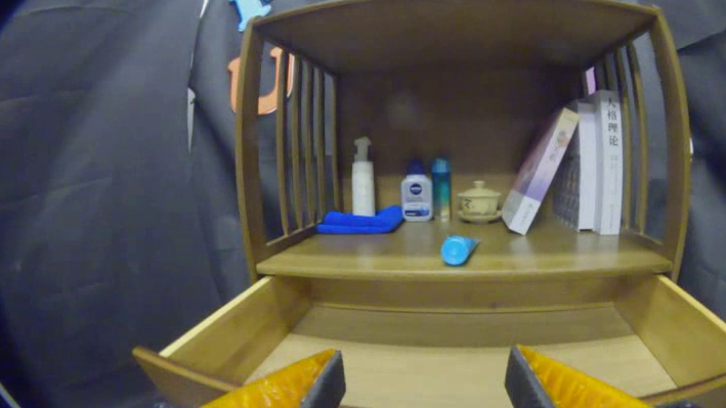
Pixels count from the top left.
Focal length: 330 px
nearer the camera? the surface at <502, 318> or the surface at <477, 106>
the surface at <502, 318>
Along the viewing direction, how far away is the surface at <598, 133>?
about 416 mm
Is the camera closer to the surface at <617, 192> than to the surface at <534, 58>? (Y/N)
Y
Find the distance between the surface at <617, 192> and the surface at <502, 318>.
about 294 mm
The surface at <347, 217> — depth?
about 606 mm
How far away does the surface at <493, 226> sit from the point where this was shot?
about 555 mm
